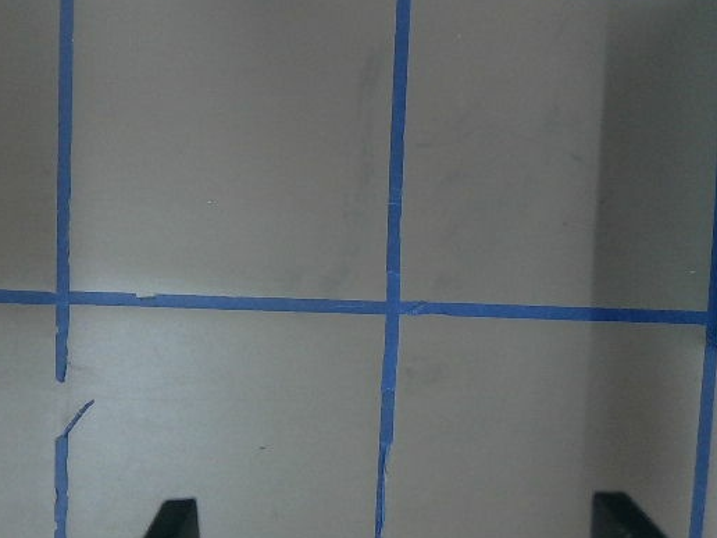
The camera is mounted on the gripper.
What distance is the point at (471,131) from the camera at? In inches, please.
Around 18.5 in.
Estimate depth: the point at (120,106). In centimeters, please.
It's about 46.7 cm away.
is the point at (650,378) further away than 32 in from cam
No.
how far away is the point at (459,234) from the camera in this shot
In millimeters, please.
I'd estimate 475 mm.
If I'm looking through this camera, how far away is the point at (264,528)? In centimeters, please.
Looks like 49.0 cm.
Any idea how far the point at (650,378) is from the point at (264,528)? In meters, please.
Close to 0.313 m.
